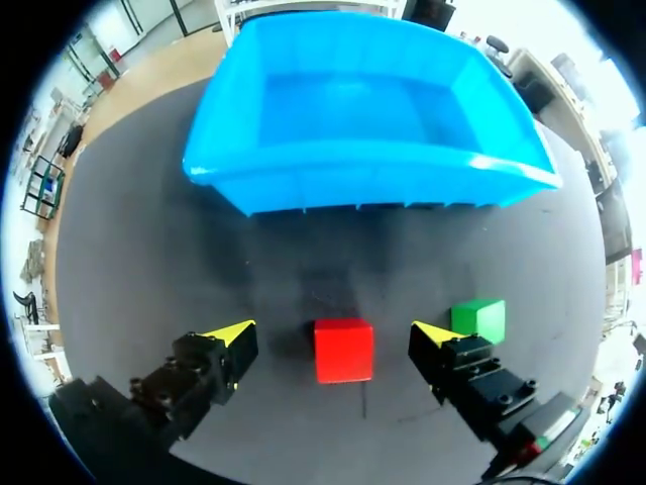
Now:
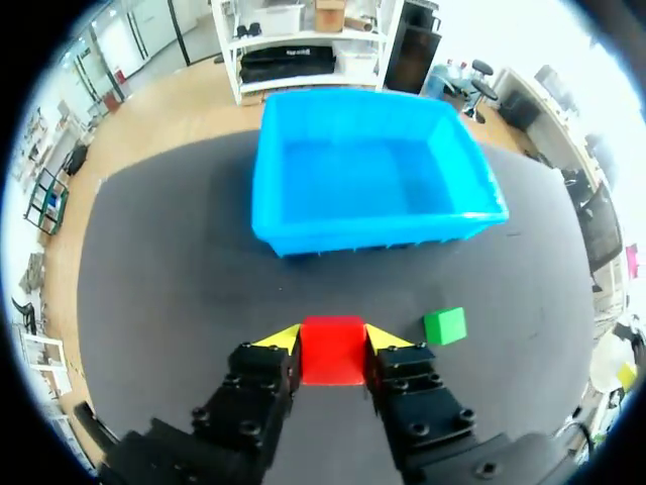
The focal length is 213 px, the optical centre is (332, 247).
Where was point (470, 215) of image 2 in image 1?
[523, 167]
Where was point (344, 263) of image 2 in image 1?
[342, 226]
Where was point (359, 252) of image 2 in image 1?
[365, 210]
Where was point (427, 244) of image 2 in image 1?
[458, 207]
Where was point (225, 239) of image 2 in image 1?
[184, 198]
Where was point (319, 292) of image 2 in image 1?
[303, 269]
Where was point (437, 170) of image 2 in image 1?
[464, 119]
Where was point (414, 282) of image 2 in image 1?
[440, 259]
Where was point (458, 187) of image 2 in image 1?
[493, 140]
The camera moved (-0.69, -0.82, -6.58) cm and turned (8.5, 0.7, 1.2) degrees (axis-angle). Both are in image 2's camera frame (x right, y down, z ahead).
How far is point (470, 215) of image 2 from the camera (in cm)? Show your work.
In image 1: (523, 167)
Lens distortion: too large to triangulate
Depth ≈ 14.8 cm
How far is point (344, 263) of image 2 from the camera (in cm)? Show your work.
In image 1: (342, 226)
Lens distortion: small
Corrected for the turn = (342, 226) rotated by (-8.5, -0.7, -1.2) degrees = (339, 257)
Disparity in y = 257 - 263 = -6 px, too small to triangulate
Depth ≈ 20.3 cm
